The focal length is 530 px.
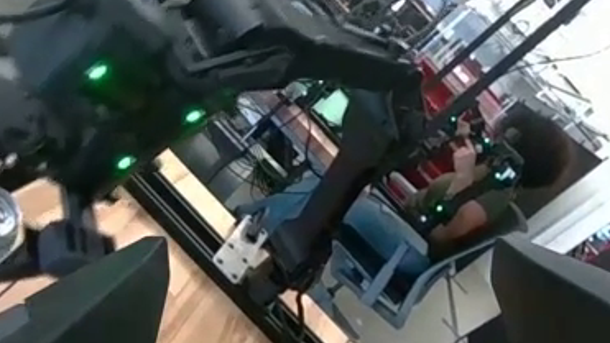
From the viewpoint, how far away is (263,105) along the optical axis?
1791 mm

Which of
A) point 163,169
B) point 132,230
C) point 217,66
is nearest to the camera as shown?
point 217,66

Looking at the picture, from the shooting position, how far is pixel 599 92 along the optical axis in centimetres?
466.7

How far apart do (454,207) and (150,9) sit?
182.8 centimetres

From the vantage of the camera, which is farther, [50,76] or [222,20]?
[222,20]

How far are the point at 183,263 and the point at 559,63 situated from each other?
4786mm

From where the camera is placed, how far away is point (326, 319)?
0.93m

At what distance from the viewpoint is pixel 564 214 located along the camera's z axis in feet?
15.67

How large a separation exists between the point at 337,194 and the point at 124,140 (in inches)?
13.53

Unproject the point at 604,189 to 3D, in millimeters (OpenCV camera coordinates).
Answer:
(2595, 156, 4675)

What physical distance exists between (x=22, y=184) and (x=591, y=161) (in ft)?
16.60

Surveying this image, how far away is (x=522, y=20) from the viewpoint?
96.75 inches

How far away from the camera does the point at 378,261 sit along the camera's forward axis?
7.050ft

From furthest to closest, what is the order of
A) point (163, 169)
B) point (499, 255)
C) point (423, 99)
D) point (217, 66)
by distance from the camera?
point (163, 169) → point (423, 99) → point (217, 66) → point (499, 255)

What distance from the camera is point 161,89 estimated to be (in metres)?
0.32

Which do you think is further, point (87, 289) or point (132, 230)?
point (132, 230)

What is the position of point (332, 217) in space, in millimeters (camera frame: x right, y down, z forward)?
(34, 57, 663)

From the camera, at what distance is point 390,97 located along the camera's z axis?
524 millimetres

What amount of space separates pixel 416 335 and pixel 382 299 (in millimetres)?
1472

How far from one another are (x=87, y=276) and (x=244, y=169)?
9.199 ft

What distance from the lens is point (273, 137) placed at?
2817 millimetres

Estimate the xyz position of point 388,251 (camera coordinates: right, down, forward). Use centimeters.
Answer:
(32.9, 31.8, 211.8)

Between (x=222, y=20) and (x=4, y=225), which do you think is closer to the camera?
(x=222, y=20)
